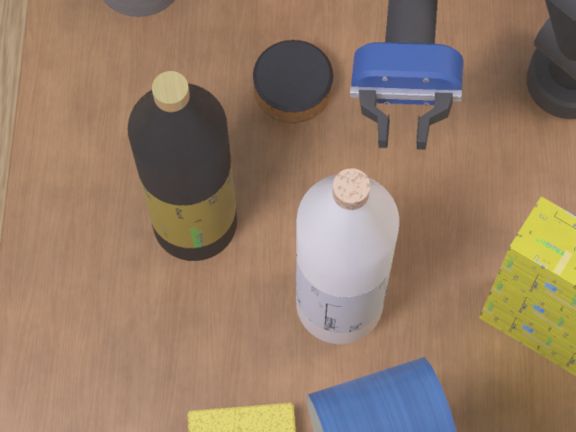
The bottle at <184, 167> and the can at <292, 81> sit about 0.29m from each other.
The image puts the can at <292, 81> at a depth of 1.46m.
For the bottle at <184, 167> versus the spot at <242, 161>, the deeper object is the spot at <242, 161>.
